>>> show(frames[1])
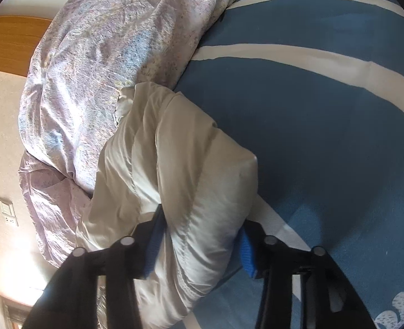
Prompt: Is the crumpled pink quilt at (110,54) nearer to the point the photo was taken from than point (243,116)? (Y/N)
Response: N.

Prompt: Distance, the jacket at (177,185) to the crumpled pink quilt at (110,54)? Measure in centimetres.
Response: 23.8 cm.

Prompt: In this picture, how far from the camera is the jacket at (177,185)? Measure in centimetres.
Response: 9.4 cm.

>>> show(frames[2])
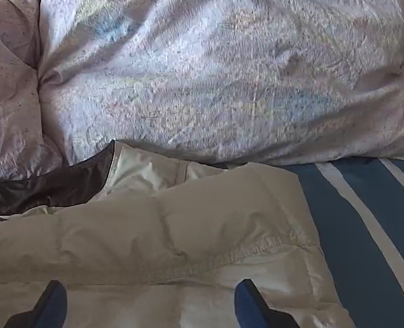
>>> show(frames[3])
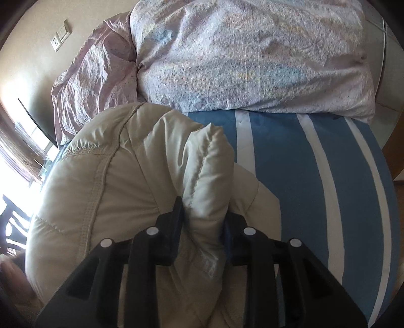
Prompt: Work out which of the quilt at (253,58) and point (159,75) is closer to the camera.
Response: The quilt at (253,58).

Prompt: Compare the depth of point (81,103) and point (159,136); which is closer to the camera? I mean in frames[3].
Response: Point (159,136).

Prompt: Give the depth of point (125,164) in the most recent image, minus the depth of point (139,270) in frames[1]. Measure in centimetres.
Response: 7.5 cm.

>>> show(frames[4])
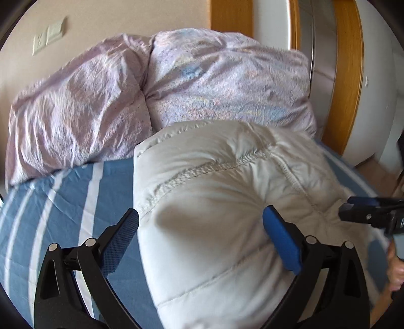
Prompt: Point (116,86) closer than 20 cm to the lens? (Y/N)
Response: N.

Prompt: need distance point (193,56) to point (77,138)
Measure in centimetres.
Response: 33.4 cm.

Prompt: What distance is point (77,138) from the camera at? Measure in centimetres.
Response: 27.0 cm.

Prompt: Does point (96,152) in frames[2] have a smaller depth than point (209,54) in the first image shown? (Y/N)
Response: N.

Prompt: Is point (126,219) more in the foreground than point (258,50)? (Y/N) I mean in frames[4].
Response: Y.

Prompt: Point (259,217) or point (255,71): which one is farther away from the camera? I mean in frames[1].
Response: Point (255,71).

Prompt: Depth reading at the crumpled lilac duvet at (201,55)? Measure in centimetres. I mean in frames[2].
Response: 32.6 cm.

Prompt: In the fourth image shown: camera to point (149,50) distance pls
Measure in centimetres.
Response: 31.0 cm.

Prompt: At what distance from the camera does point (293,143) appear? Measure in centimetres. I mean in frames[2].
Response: 36.9 cm.

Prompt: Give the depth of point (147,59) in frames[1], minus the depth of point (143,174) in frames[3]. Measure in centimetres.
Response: 7.8 cm.

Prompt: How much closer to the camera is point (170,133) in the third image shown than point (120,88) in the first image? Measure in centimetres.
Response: 9.0 cm.

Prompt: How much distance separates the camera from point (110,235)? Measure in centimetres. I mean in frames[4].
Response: 7.1 cm.

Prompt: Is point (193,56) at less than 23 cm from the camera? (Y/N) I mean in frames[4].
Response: N.

